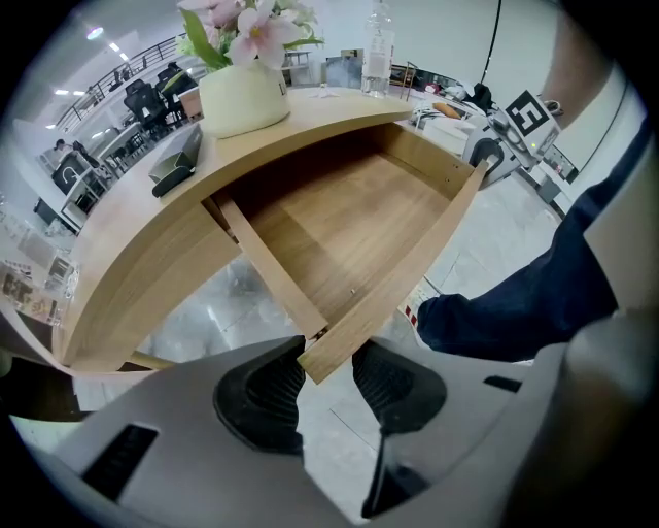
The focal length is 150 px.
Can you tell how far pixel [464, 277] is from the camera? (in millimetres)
About 560 millimetres.
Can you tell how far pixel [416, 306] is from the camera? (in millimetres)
About 420 millimetres.
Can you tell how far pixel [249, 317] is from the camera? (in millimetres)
About 523 millimetres.
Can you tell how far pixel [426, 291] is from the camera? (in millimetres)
About 533 millimetres.
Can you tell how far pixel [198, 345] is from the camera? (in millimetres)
About 478 millimetres.
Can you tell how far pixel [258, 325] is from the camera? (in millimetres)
About 504 millimetres.
